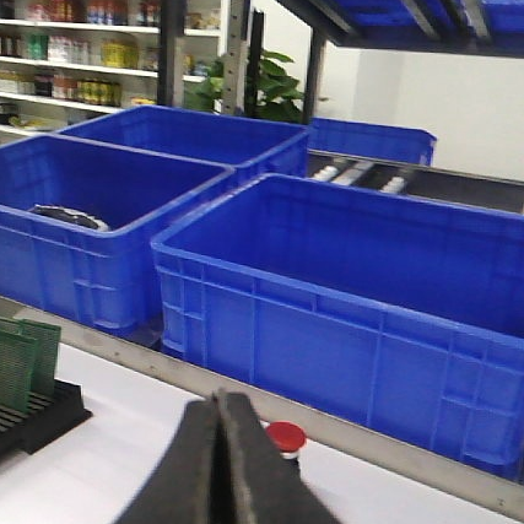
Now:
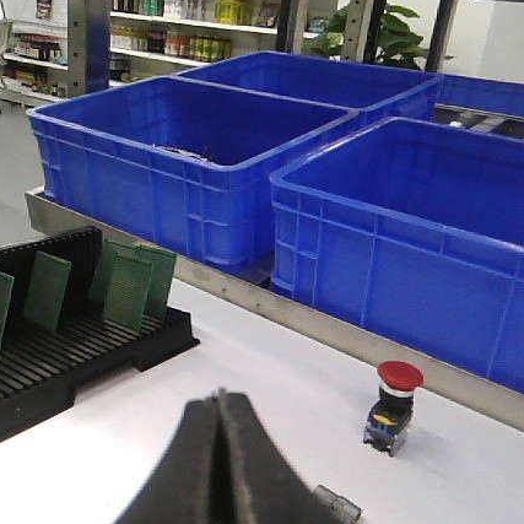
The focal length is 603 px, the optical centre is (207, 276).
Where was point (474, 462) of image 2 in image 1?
[359, 511]
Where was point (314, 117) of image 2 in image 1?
[194, 175]
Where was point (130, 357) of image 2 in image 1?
[17, 441]
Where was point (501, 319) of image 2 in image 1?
[372, 370]
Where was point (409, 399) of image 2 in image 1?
[295, 460]
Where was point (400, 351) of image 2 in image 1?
[288, 406]
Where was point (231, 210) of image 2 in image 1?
[117, 275]
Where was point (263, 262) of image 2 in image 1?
[154, 322]
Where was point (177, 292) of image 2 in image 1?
[68, 360]
